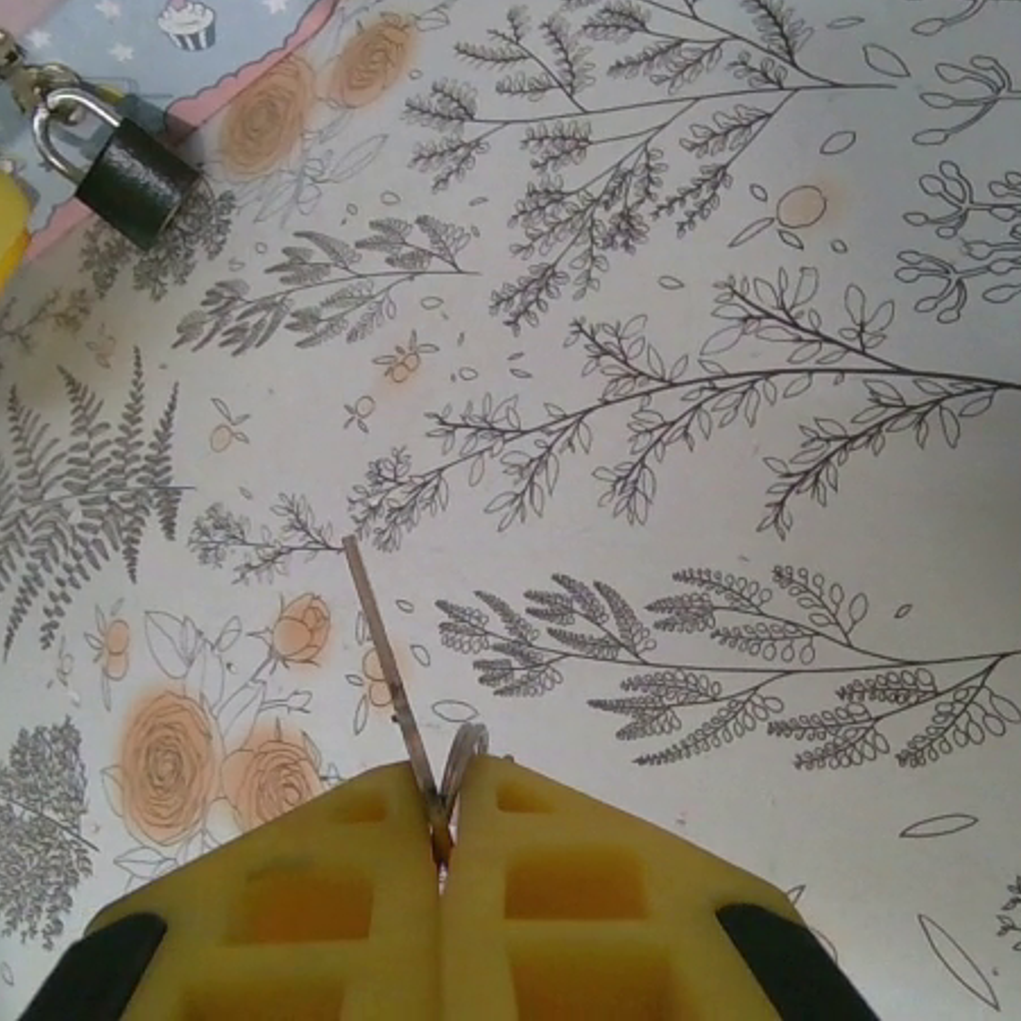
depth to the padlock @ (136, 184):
27.4 centimeters
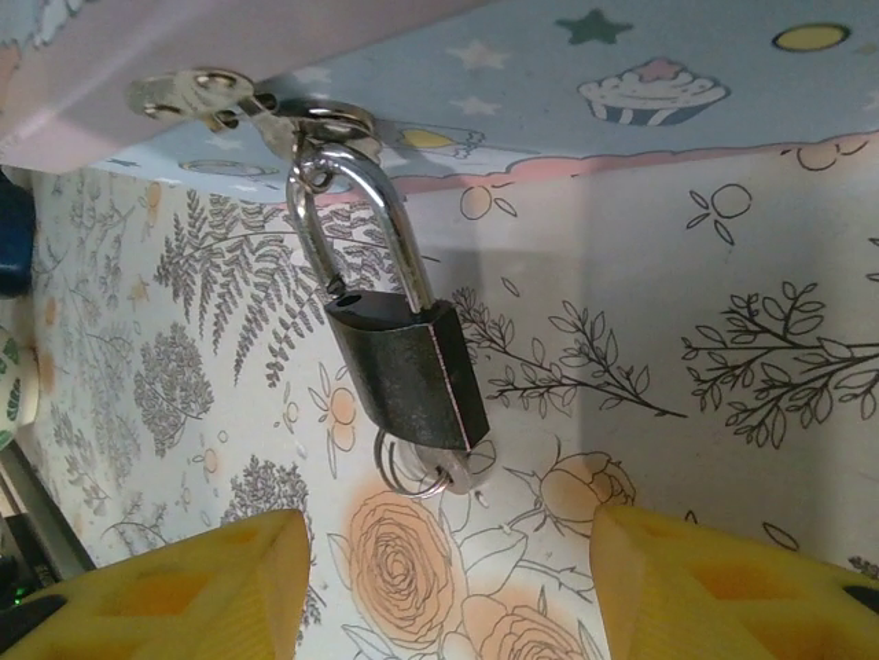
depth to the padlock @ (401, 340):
9.2 centimeters
